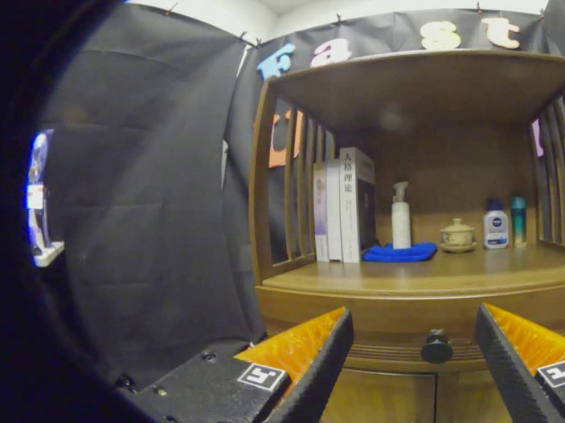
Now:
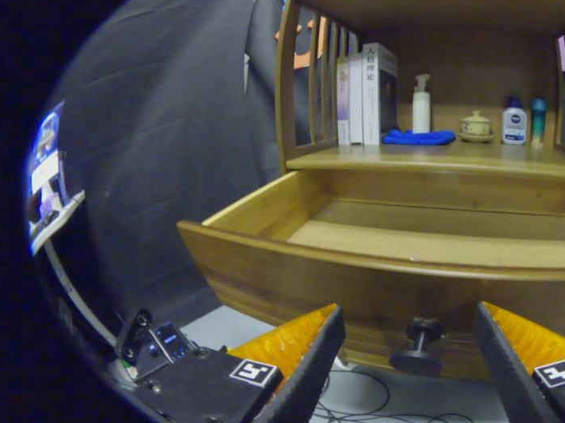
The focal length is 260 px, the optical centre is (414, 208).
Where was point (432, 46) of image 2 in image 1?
[408, 148]
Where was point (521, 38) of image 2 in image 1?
[495, 131]
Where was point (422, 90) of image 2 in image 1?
[400, 200]
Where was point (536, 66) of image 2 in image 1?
[513, 159]
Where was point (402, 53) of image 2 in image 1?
[379, 155]
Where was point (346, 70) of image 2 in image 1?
[323, 178]
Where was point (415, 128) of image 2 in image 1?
[396, 243]
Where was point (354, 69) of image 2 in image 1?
[331, 177]
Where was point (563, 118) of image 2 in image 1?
[544, 210]
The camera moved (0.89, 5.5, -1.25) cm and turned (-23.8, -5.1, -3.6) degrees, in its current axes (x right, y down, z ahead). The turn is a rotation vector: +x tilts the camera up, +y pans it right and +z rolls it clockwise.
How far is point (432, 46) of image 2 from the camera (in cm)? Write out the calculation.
Same point in image 1: (408, 148)
Lens distortion: too large to triangulate
Depth by eye ≈ 54.3 cm
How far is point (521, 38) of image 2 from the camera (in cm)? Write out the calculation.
Same point in image 1: (495, 131)
Lens distortion: too large to triangulate
Depth by eye ≈ 48.4 cm
